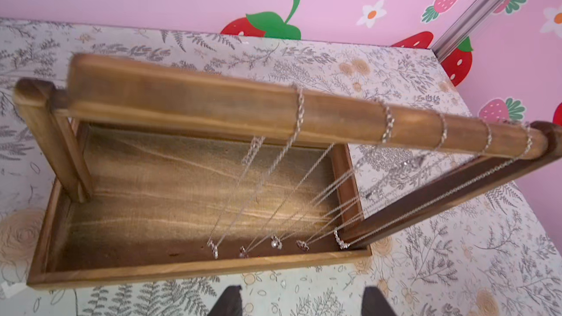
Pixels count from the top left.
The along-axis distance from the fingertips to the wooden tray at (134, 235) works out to 138 millimeters.
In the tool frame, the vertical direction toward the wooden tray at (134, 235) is down.
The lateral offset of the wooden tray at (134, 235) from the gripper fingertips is 161 millimeters left.
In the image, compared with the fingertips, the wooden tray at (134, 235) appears higher.
